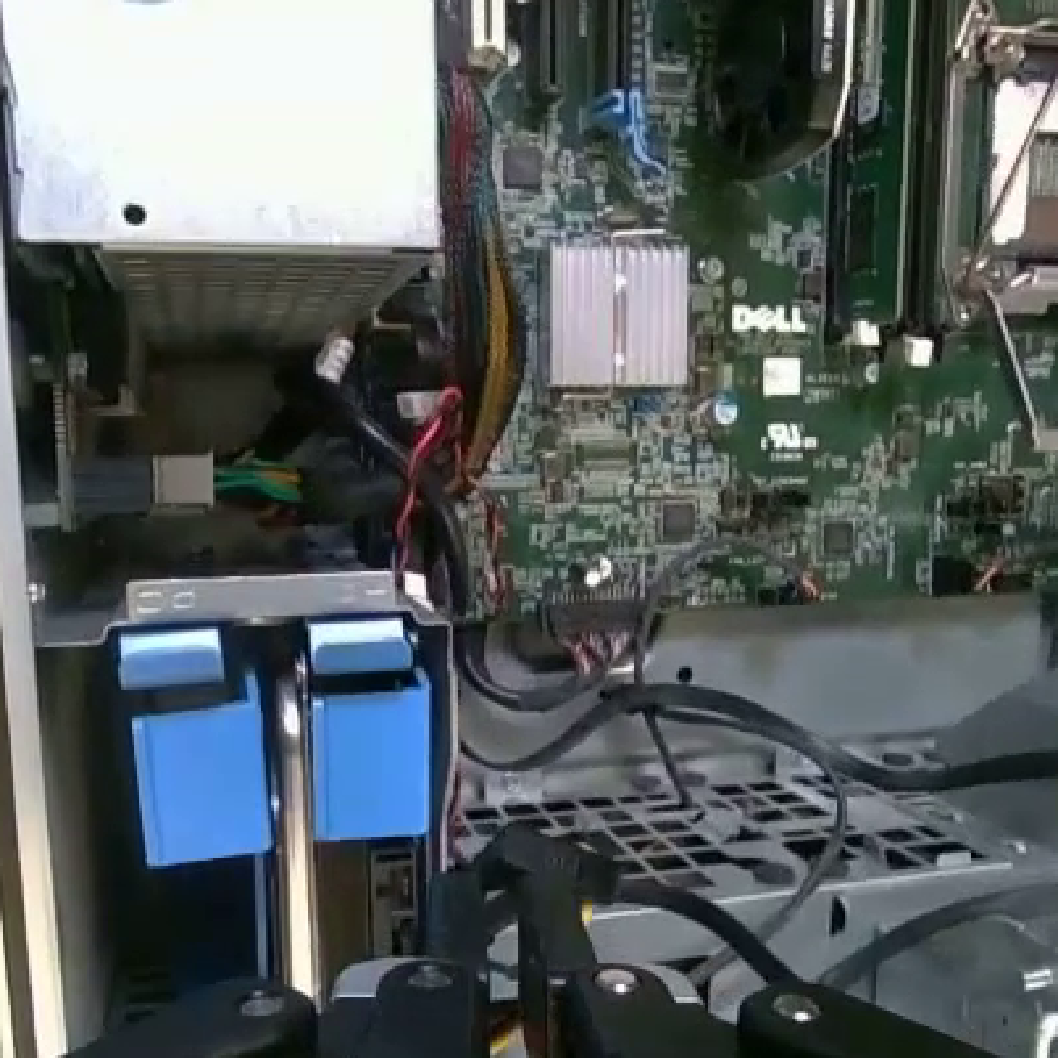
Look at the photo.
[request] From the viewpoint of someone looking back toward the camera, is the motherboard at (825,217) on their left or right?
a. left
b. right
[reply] a
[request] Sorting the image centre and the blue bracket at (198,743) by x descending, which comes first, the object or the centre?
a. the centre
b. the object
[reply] a
